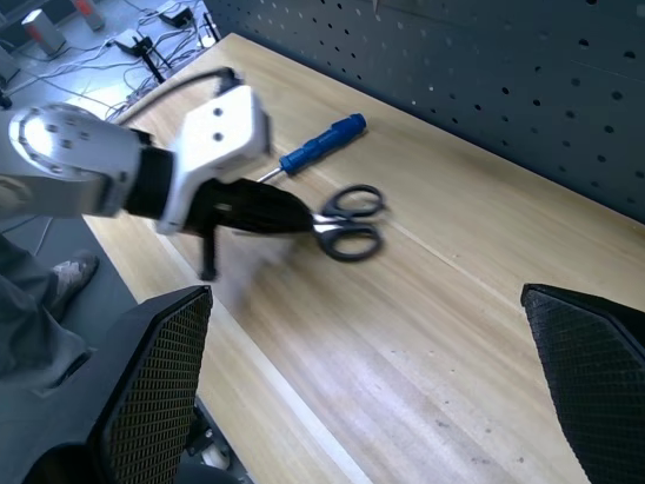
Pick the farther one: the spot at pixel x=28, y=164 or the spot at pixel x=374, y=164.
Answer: The spot at pixel x=374, y=164
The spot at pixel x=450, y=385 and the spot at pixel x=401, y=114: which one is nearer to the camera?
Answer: The spot at pixel x=450, y=385
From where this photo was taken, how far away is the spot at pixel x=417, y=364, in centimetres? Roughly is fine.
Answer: Around 30 cm
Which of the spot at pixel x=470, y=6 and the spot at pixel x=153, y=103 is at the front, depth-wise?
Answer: The spot at pixel x=470, y=6
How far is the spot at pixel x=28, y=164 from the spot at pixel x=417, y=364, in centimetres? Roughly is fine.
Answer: Around 26 cm
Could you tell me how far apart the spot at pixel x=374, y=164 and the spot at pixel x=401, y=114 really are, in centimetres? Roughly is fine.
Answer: Around 6 cm
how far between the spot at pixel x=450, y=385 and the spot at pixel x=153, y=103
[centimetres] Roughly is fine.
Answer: Around 49 cm
